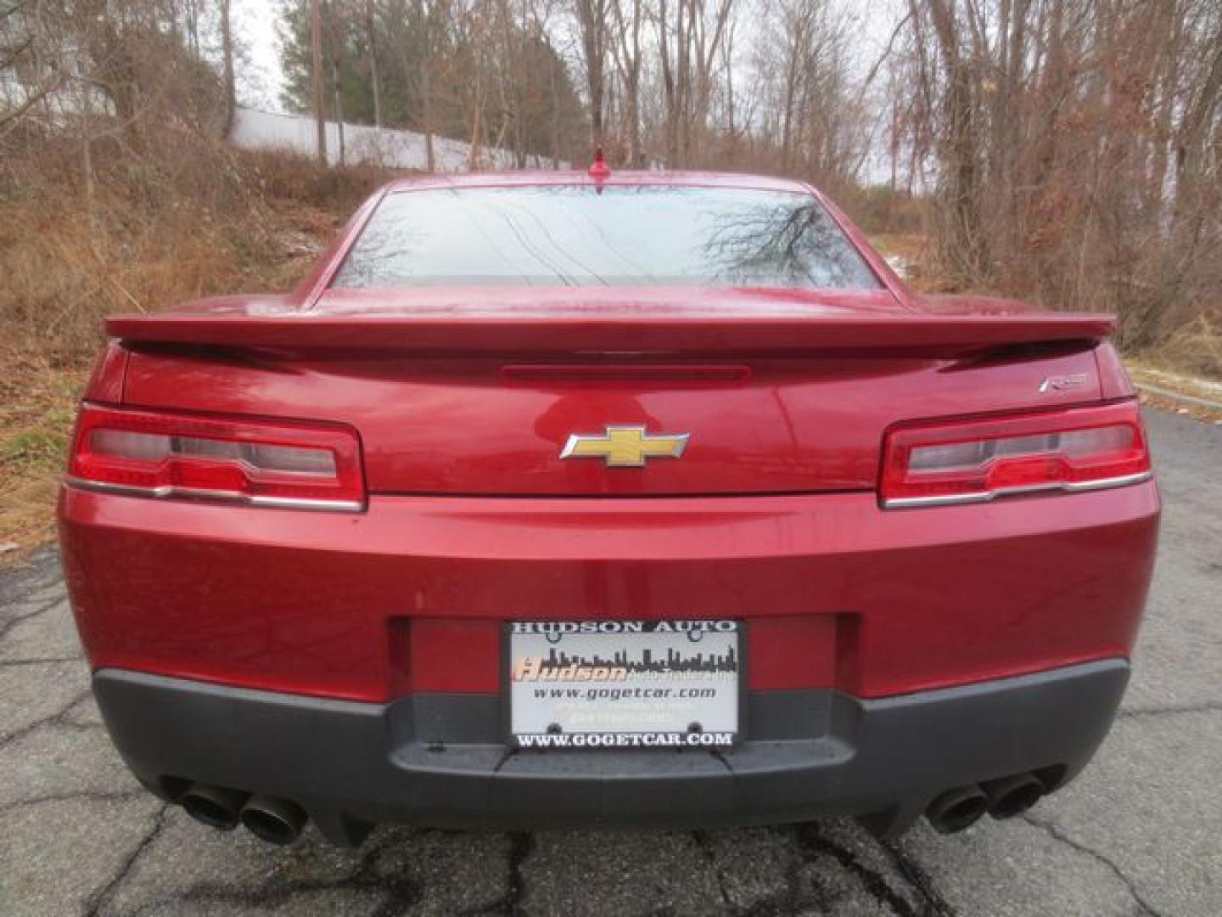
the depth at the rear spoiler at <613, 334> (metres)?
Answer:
1.51
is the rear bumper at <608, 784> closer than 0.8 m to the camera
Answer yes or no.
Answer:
No
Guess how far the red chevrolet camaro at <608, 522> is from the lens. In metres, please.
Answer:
1.51
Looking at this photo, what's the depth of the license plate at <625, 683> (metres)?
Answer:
1.58
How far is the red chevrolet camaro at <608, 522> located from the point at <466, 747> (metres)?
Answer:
0.42
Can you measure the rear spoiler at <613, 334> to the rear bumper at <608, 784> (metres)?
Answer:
0.68
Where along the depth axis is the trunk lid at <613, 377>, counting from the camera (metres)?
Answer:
1.55
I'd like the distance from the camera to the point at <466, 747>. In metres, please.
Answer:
1.59
